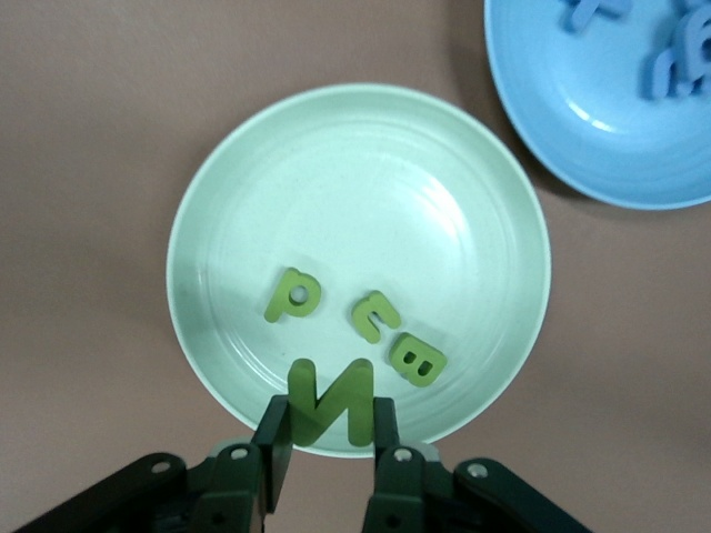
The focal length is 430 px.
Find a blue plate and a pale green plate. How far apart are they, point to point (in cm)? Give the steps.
Blue plate: at (628, 149), depth ~ 23.7 cm
Pale green plate: at (367, 188), depth ~ 23.4 cm
Gap in the image plane ~ 14.7 cm
Depth gap = 23.7 - 23.4 = 0.3 cm
Total distance = sqrt(gap in the image plane**2 + depth gap**2) = sqrt(14.7**2 + 0.3**2) = 14.7 cm
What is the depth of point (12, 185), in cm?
22.5
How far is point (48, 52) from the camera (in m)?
0.213
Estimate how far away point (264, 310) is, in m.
0.243
